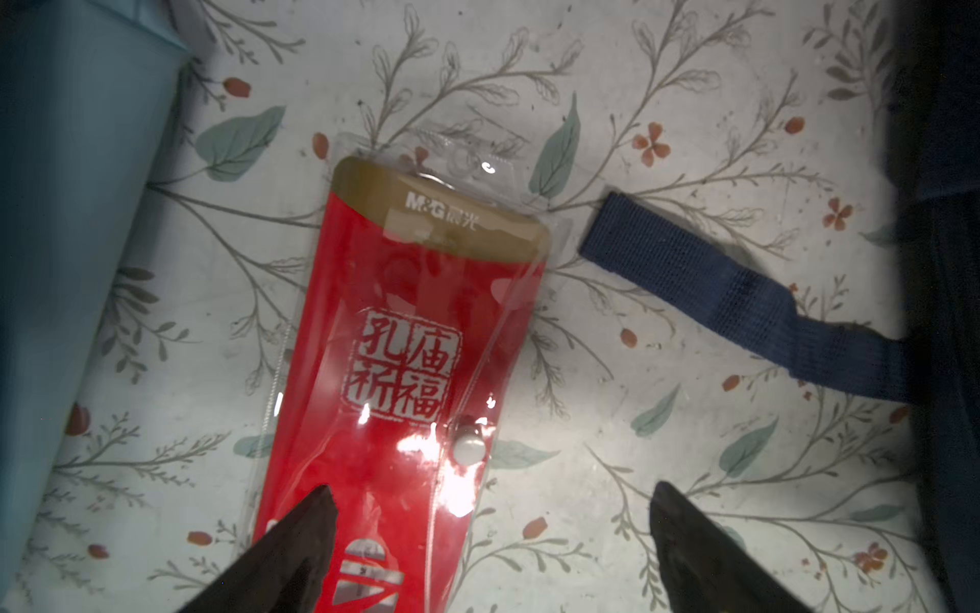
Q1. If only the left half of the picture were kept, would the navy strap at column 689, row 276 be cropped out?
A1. yes

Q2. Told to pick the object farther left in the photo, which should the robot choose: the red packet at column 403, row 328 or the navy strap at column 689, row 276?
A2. the red packet

